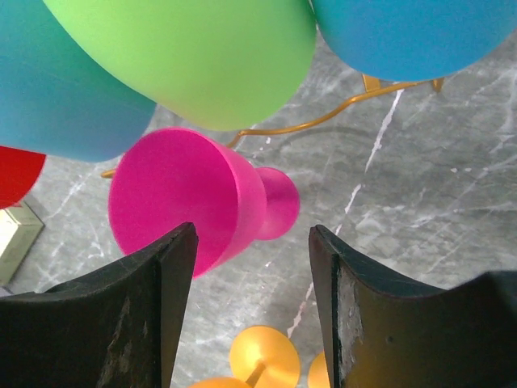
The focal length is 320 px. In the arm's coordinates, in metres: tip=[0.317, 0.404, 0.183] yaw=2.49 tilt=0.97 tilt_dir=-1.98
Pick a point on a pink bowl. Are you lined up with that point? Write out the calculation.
Pink bowl: at (178, 177)
Where the gripper would land if it went straight down: (318, 217)
Offset right in the image: about -0.067 m
Offset up in the image: about 0.028 m
Image right, in the arm's axes = (cos(yaw), sin(yaw)) = (cos(2.49), sin(2.49)) = (-0.795, 0.606)
Image up, in the arm's axes = (-sin(yaw), cos(yaw)) = (-0.606, -0.795)
Move = offset right * image right + offset up * image up = -0.067 * (-0.795, 0.606) + 0.028 * (-0.606, -0.795) = (0.036, -0.063) m
Target = tip + move = (0.317, 0.404) + (0.036, -0.063) = (0.353, 0.341) m
Distance to move = sqrt(0.036^2 + (-0.063)^2) = 0.073 m
Lined up (within 0.02 m)? 0.073 >= 0.02, so no
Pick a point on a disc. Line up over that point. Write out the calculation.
Disc: at (261, 345)
Where the gripper would land if it went straight down: (318, 217)
Offset right in the image: about -0.058 m
Offset up in the image: about -0.131 m
Image right, in the arm's axes = (cos(yaw), sin(yaw)) = (cos(2.49), sin(2.49)) = (-0.795, 0.606)
Image up, in the arm's axes = (-sin(yaw), cos(yaw)) = (-0.606, -0.795)
Move = offset right * image right + offset up * image up = -0.058 * (-0.795, 0.606) + (-0.131) * (-0.606, -0.795) = (0.125, 0.069) m
Target = tip + move = (0.317, 0.404) + (0.125, 0.069) = (0.442, 0.473) m
Distance to move = sqrt(0.125^2 + 0.069^2) = 0.143 m
Lined up to begin with (within 0.02 m)? 0.143 >= 0.02, so no
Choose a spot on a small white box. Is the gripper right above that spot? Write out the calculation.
Small white box: at (20, 225)
Where the gripper would land if it went straight down: (318, 217)
Offset right in the image: about -0.360 m
Offset up in the image: about -0.016 m
Image right, in the arm's axes = (cos(yaw), sin(yaw)) = (cos(2.49), sin(2.49)) = (-0.795, 0.606)
Image up, in the arm's axes = (-sin(yaw), cos(yaw)) = (-0.606, -0.795)
Move = offset right * image right + offset up * image up = -0.360 * (-0.795, 0.606) + (-0.016) * (-0.606, -0.795) = (0.296, -0.205) m
Target = tip + move = (0.317, 0.404) + (0.296, -0.205) = (0.613, 0.199) m
Distance to move = sqrt(0.296^2 + (-0.205)^2) = 0.360 m
Lined up (within 0.02 m)? 0.360 >= 0.02, so no
